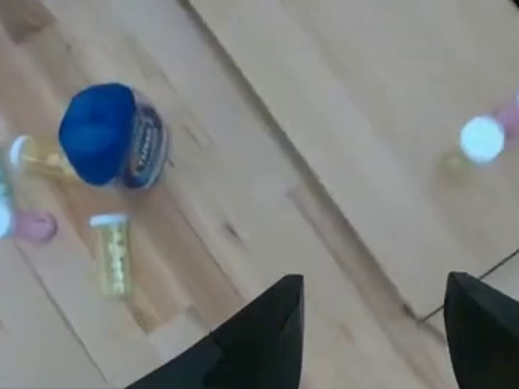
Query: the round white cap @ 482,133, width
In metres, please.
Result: 0.028 metres
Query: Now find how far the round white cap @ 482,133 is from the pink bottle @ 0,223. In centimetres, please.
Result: 32.4 centimetres
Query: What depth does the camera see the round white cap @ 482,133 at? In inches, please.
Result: 11.4 inches
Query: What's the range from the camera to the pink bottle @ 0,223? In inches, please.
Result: 12.9 inches
